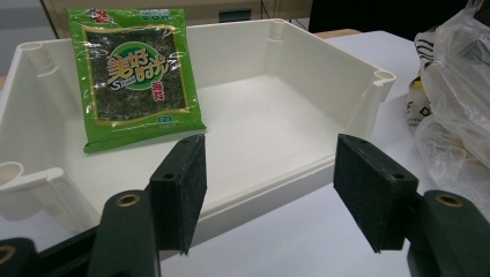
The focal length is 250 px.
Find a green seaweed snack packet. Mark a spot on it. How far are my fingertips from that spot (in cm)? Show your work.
Where the fingertips would meet: at (266, 155), depth: about 11.4 cm
Green seaweed snack packet: at (140, 102), depth: about 24.2 cm
Forward = object depth - fingertip depth = 24.2 - 11.4 = 12.8 cm
Right of the fingertips: about -11.1 cm
Down from the fingertips: about -4.3 cm
Straight-line distance = sqrt(forward^2 + right^2 + down^2) = sqrt(12.8^2 + (-11.1)^2 + (-4.3)^2) = 17.5 cm
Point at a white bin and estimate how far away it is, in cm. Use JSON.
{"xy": [290, 92], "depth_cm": 34.3}
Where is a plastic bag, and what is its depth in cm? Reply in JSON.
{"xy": [453, 46], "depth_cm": 23.0}
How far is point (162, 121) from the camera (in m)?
0.248
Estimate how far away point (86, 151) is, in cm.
23.3
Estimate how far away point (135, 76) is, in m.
0.244
